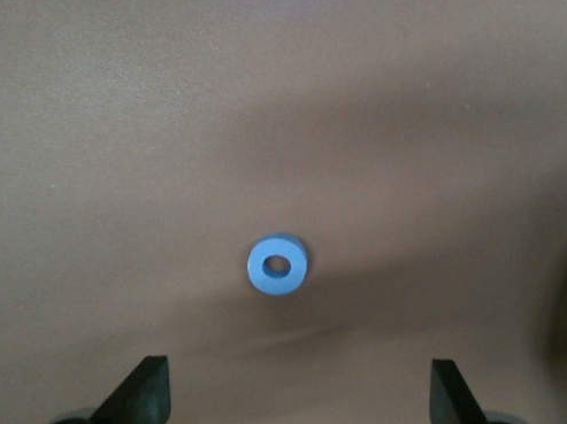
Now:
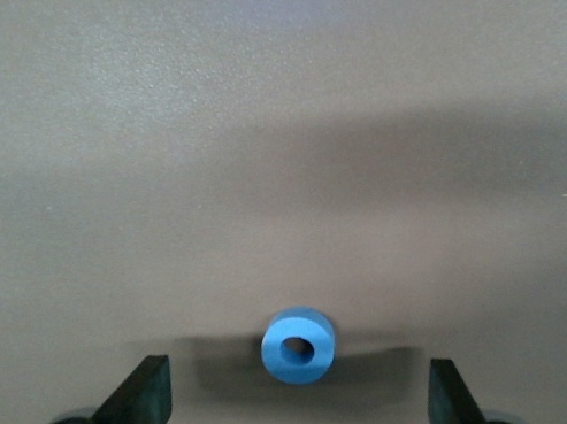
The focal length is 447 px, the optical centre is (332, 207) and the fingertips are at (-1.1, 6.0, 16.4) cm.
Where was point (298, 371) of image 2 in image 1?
[277, 283]
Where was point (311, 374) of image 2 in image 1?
[287, 285]
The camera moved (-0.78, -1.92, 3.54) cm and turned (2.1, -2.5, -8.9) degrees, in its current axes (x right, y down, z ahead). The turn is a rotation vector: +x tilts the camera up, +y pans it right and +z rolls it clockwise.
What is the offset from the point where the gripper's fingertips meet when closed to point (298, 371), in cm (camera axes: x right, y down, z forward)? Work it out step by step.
In image 1: (277, 283)
Lens distortion: small
Corrected for the turn = (277, 283) rotated by (-2.1, 2.5, 8.9) degrees = (284, 292)
Disparity in y = 292 - 371 = -79 px
Pixels from centre = 292 - 207 = 85 px
Depth = (focal length × move down - pixels from centre × move ahead) / disparity = (447 × (-1.92) - 85 × 3.54) / (-79) = (-858.24 - 300.9) / (-79) = -1159.14 / (-79) = 14.7 cm
Right of the camera = (x - centre x) × depth / focal length = (298 - 332) × 14.7 / 447 = -1.1 cm
Down from the camera = (y - centre y) × depth / focal length = (371 - 207) × 14.7 / 447 = 5.4 cm
Offset = (right, down, depth) - fingertips = (-1.1, 5.4, 14.7) - (-1.1, 6.0, 16.4) = (0.0, -0.6, -1.7) cm
Would the fingertips close on that exact spot? yes
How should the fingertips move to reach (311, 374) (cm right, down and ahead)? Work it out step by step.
In image 1: (287, 285)
Lens distortion: small
Corrected for the turn = (287, 285) rotated by (-2.1, 2.5, 8.9) degrees = (294, 295)
Disparity in y = 295 - 374 = -79 px
Pixels from centre = 295 - 207 = 88 px
Depth = (focal length × move down - pixels from centre × move ahead) / disparity = (447 × (-1.92) - 88 × 3.54) / (-79) = (-858.24 - 311.52) / (-79) = -1169.76 / (-79) = 14.8 cm
Right of the camera = (x - centre x) × depth / focal length = (311 - 332) × 14.8 / 447 = -0.7 cm
Down from the camera = (y - centre y) × depth / focal length = (374 - 207) × 14.8 / 447 = 5.5 cm
Offset = (right, down, depth) - fingertips = (-0.7, 5.5, 14.8) - (-1.1, 6.0, 16.4) = (0.4, -0.5, -1.6) cm
Would the fingertips close on that exact spot? yes
